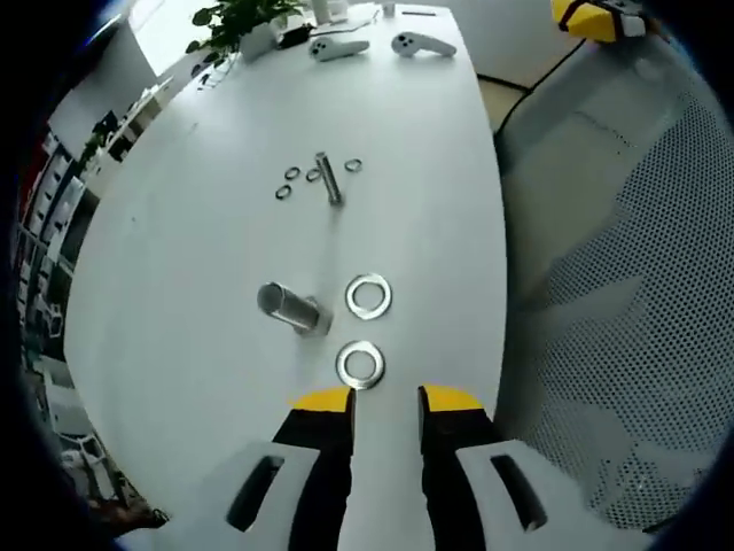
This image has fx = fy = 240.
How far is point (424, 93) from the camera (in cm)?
27.5
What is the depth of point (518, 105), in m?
0.195
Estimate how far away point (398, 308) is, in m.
0.182
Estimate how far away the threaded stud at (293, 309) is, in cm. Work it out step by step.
Physical size ≈ 1.8 cm
Edges: (287, 324), (299, 296)
Size in pixels = √((299 − 287)² + (324 − 296)²) = 30 px
Depth = focal length × physical size / size in pixels = 240 × 1.8 / 30 = 14.4 cm
